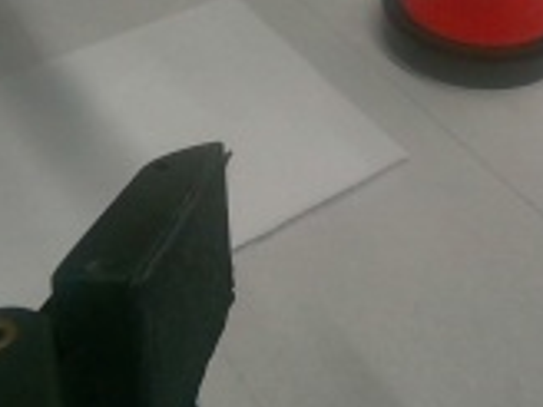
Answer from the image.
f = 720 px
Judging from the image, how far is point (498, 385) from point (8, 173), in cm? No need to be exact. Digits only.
15
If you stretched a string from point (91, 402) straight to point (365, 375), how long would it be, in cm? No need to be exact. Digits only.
10
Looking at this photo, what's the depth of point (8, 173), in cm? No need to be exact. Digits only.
22
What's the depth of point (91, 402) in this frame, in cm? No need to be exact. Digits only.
7
